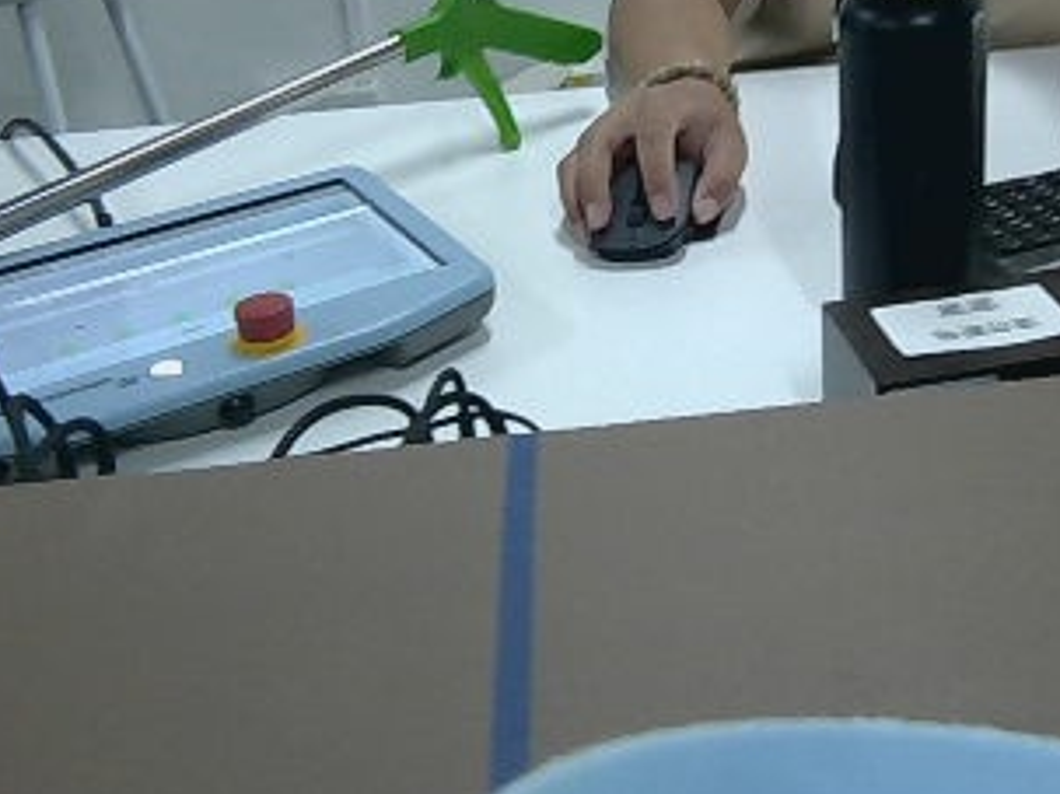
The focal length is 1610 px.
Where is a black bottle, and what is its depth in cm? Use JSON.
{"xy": [907, 12], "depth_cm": 71.9}
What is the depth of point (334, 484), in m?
0.537
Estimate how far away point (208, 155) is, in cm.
110.6
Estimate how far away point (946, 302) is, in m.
0.708
